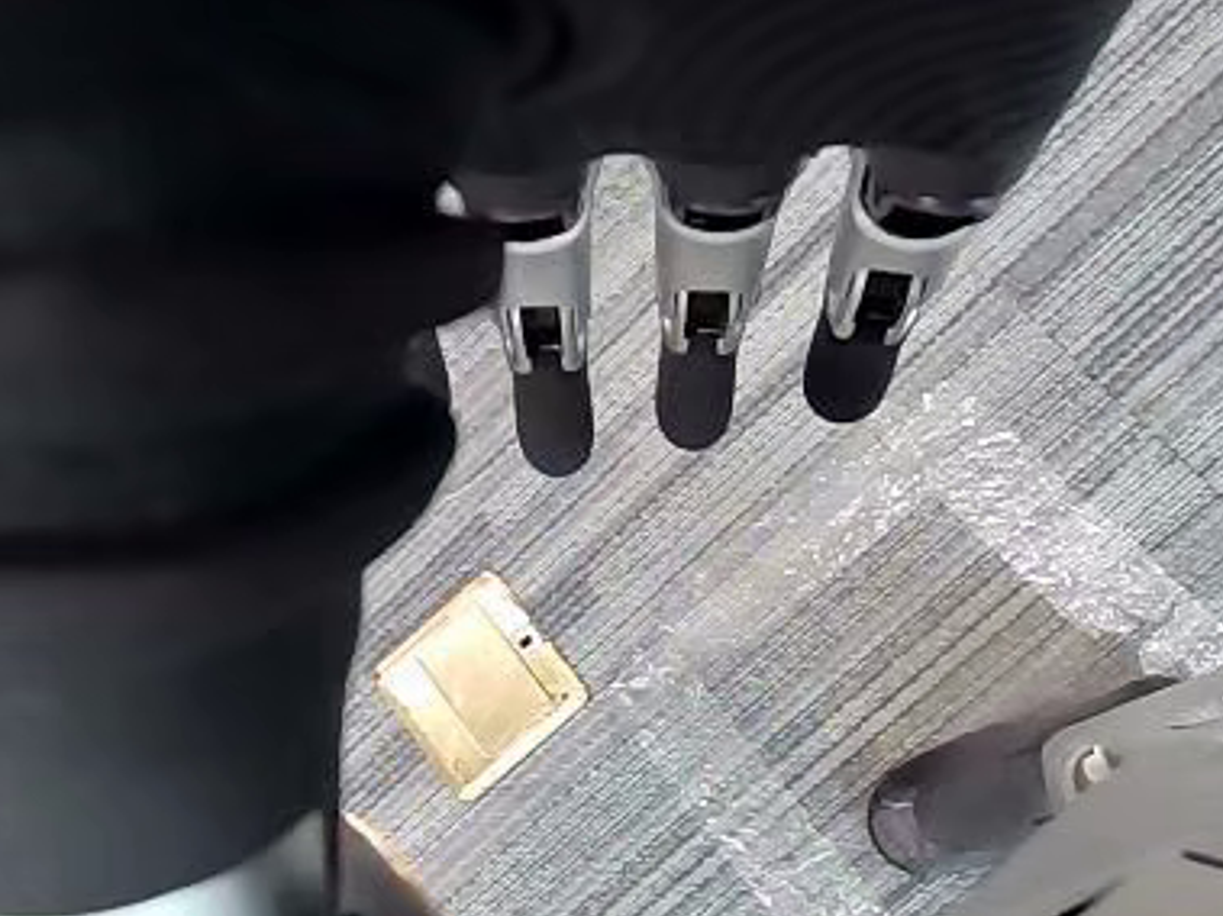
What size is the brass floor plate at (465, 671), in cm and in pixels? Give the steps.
Physical size ≈ 10.6 cm
Edges: (426, 622), (530, 753)
Size in pixels = √((530 − 426)² + (753 − 622)²) = 167 px
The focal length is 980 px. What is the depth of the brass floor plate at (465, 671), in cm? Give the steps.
Depth = focal length × physical size ÷ size in pixels = 980 × 10.6 ÷ 167 = 62.2 cm
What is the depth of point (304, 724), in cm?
6.0
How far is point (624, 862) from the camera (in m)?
0.58
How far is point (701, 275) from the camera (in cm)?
15.5
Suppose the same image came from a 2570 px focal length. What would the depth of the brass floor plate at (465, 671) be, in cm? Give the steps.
Depth = focal length × physical size ÷ size in pixels = 2570 × 10.6 ÷ 167 = 163.1 cm
